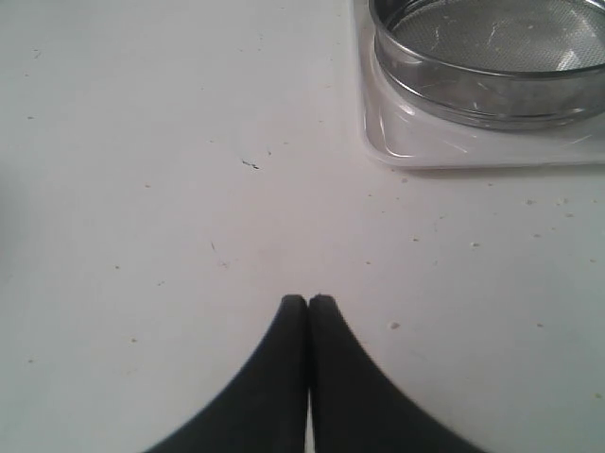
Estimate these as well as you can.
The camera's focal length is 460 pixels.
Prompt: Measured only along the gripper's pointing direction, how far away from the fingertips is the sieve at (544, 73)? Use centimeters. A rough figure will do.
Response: about 18 centimeters

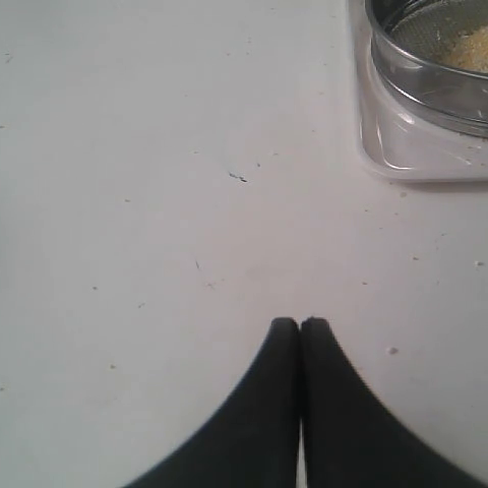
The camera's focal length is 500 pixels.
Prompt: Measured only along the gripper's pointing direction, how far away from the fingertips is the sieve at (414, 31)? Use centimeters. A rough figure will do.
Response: about 34 centimeters

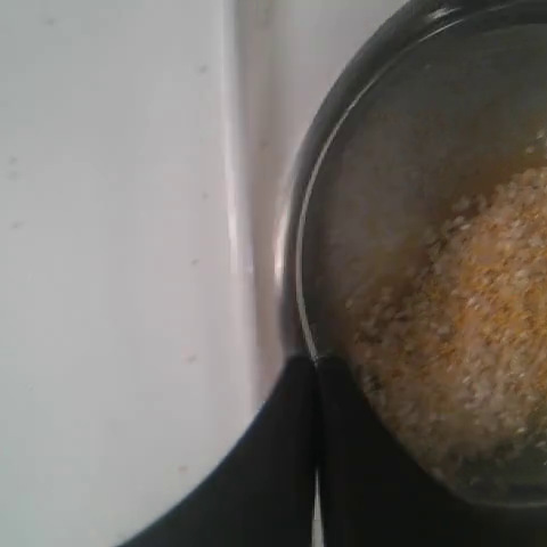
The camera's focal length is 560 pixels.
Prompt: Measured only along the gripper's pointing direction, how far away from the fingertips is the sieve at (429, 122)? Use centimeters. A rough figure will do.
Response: about 13 centimeters

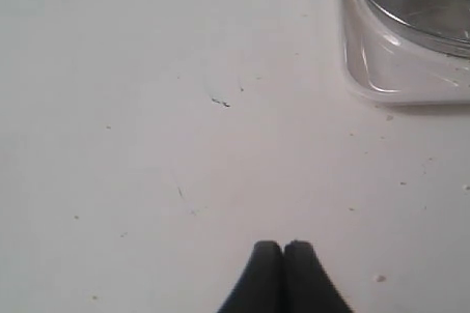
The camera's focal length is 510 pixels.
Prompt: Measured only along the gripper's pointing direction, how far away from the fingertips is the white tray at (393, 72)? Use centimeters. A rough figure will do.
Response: about 22 centimeters

